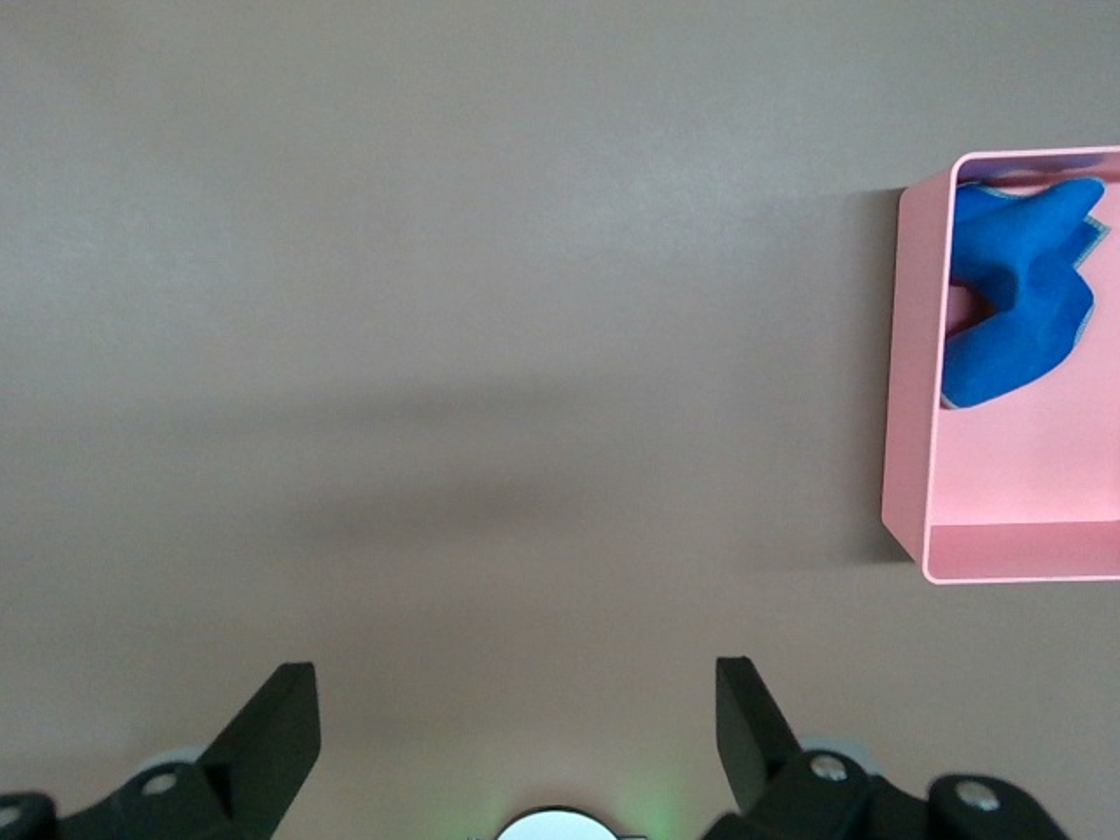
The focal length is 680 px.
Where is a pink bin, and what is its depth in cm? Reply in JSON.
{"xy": [1001, 489], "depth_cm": 61.4}
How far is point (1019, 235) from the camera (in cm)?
50.8
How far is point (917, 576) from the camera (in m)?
0.635
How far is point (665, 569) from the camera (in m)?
0.643
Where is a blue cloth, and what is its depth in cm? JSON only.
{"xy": [1021, 249], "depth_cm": 50.4}
